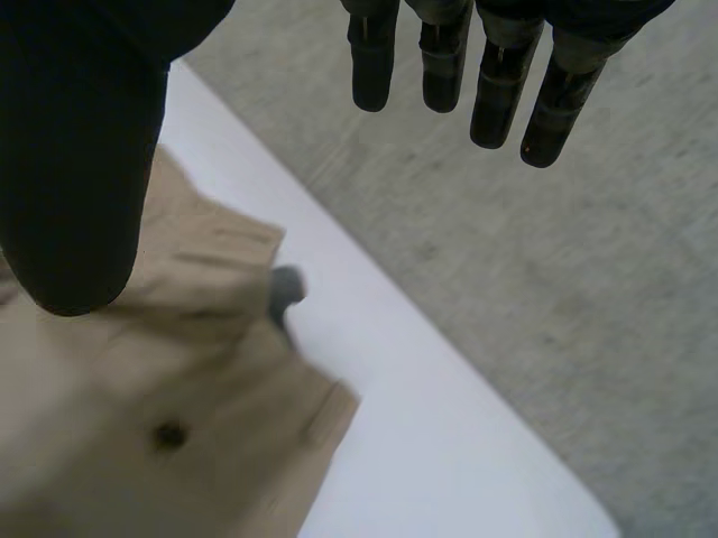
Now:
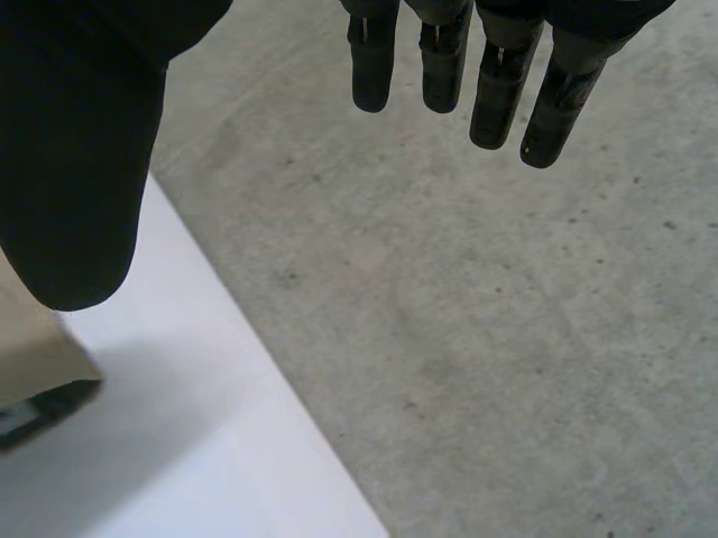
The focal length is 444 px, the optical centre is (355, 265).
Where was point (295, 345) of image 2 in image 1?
[443, 304]
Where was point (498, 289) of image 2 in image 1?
[616, 228]
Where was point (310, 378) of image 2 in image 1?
[459, 329]
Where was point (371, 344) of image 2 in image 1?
[507, 294]
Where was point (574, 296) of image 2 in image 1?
[693, 222]
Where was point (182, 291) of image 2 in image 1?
[353, 276]
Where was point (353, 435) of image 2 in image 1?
[504, 370]
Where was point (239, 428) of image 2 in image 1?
[418, 369]
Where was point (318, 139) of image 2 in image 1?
[432, 133]
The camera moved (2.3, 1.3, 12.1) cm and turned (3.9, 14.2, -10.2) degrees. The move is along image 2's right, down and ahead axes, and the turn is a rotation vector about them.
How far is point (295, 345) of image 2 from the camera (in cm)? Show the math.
Match in image 1: (443, 304)
Lens distortion: small
With the camera's turn undone = (443, 304) rotated by (-3.9, -14.2, 10.2) degrees = (322, 339)
Shift in x = 322 - 295 = 27 px
Pixels from centre = 322 - 355 = -33 px
Depth = (focal length * move right - pixels from centre * move ahead) / shift = (444 * 2.3 - (-33) * 12.1) / 27 = (1021.2 - (-399.3)) / 27 = 1420.5 / 27 = 52.6 cm
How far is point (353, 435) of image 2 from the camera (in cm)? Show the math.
Match in image 1: (504, 370)
Lens distortion: small
With the camera's turn undone = (504, 370) rotated by (-3.9, -14.2, 10.2) degrees = (368, 412)
Shift in y = 412 - 435 = -23 px
Pixels from centre = 412 - 265 = 147 px
Depth = (focal length * move down - pixels from centre * move ahead) / shift = (444 * 1.3 - 147 * 12.1) / (-23) = (577.2 - 1778.7) / (-23) = -1201.5 / (-23) = 52.2 cm
